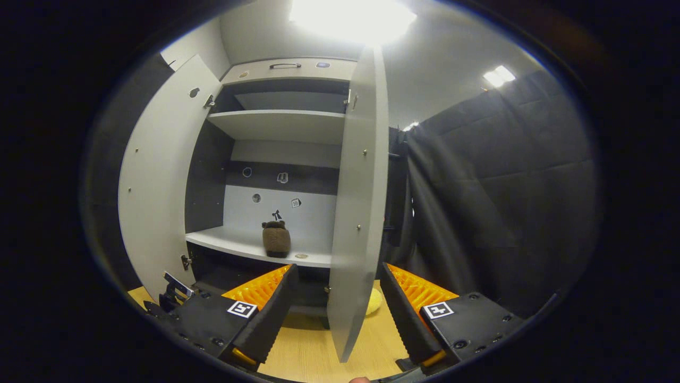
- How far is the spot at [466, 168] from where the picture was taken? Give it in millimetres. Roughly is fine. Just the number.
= 789
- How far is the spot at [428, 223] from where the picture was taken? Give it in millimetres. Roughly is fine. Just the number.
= 980
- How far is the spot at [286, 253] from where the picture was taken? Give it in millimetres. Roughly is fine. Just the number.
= 431
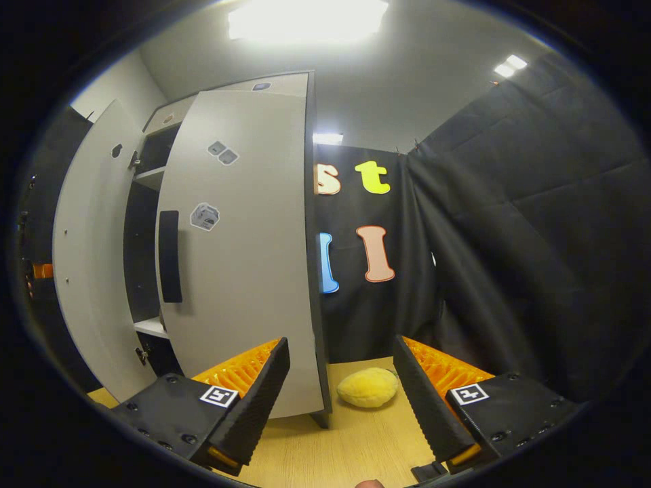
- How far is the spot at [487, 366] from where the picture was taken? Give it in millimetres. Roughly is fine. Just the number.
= 570
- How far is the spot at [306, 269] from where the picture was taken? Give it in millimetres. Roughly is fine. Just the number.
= 363
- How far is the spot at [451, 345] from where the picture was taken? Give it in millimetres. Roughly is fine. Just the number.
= 798
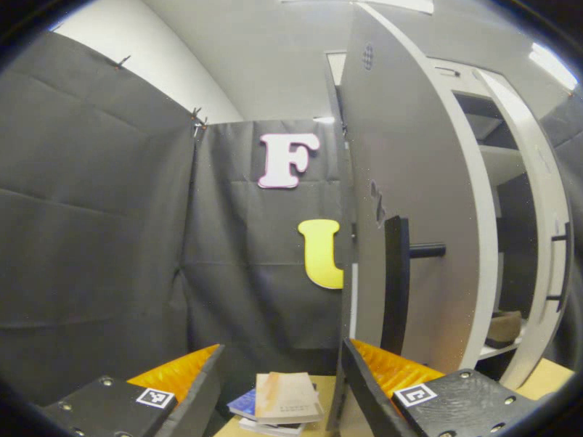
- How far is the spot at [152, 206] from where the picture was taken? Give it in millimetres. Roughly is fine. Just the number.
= 825
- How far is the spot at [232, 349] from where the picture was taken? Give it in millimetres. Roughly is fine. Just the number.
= 826
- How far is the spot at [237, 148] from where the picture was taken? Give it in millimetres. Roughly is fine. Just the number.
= 1123
